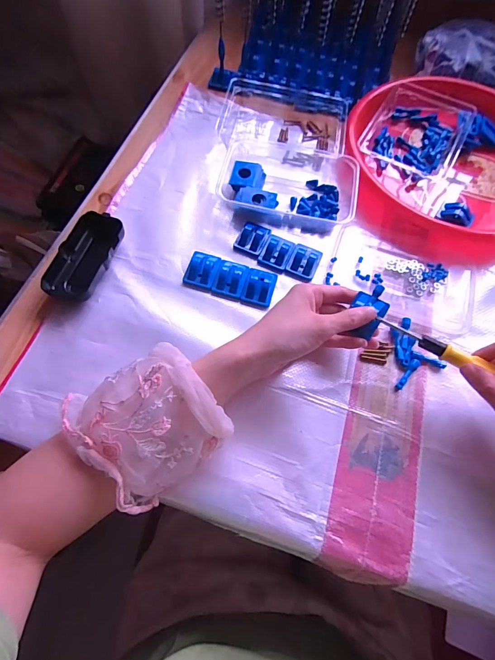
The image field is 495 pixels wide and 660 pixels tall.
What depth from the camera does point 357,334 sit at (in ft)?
1.132

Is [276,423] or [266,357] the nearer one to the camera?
[266,357]

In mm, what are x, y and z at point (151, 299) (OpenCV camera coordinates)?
(-106, -33, 391)

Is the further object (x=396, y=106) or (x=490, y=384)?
(x=396, y=106)

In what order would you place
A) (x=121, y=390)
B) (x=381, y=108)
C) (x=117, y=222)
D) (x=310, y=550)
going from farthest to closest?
1. (x=381, y=108)
2. (x=117, y=222)
3. (x=310, y=550)
4. (x=121, y=390)

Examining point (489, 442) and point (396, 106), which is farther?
point (396, 106)

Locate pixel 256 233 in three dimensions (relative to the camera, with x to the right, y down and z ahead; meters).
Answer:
(0.011, -0.116, 0.427)

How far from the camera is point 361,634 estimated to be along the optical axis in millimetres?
418

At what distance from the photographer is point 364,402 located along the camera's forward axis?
0.358 metres

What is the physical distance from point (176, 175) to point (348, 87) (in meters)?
0.322

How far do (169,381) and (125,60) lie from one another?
3.093 ft

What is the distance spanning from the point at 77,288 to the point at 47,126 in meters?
0.870

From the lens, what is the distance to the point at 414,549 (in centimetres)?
30.4

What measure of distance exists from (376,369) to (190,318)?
8.08 inches

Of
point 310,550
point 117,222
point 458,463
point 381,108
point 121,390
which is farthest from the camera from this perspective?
point 381,108

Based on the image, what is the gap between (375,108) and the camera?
19.93 inches

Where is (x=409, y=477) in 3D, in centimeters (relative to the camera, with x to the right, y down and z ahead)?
(15.0, 13.6, 32.8)

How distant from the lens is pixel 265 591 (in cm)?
42.0

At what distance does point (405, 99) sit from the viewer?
0.547 m

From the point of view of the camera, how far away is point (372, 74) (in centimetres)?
57.7

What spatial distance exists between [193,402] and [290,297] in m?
0.137

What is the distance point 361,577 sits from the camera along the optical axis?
0.310m

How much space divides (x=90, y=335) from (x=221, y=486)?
0.201 meters
